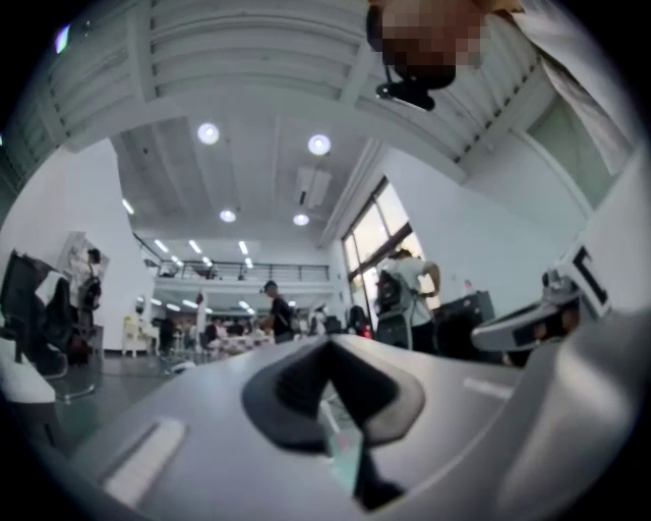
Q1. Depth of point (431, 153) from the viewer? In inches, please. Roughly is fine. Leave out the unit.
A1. 55

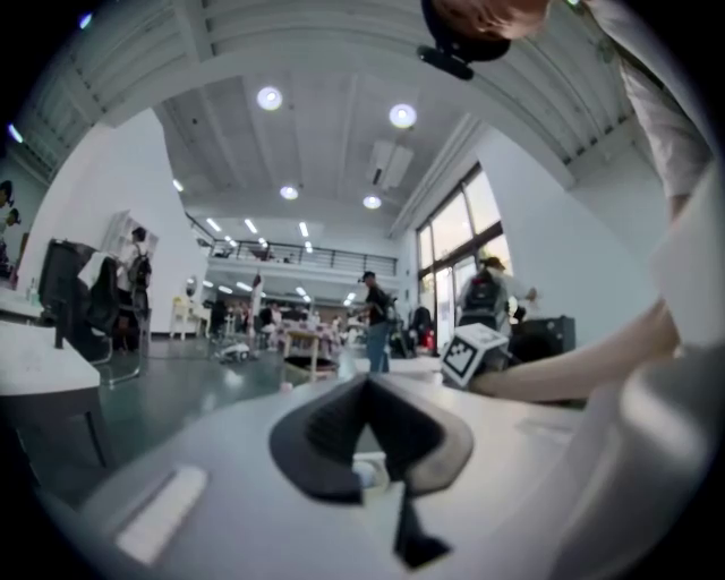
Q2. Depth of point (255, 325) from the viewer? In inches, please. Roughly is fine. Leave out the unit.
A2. 137

